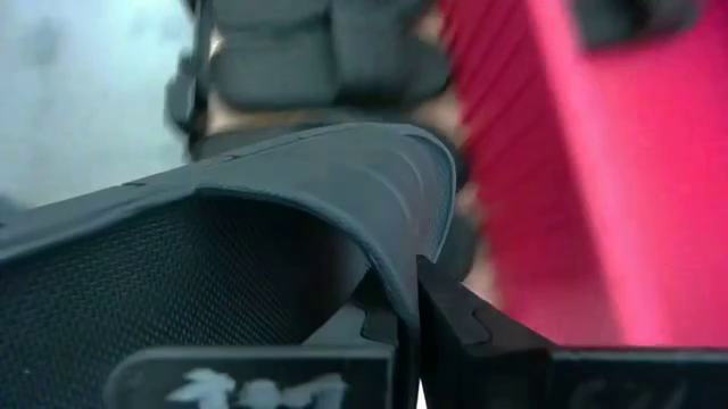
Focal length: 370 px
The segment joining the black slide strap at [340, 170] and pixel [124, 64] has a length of 146.5 cm.
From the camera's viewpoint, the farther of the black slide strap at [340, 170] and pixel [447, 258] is pixel [447, 258].
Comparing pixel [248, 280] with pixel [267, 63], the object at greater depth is pixel [267, 63].
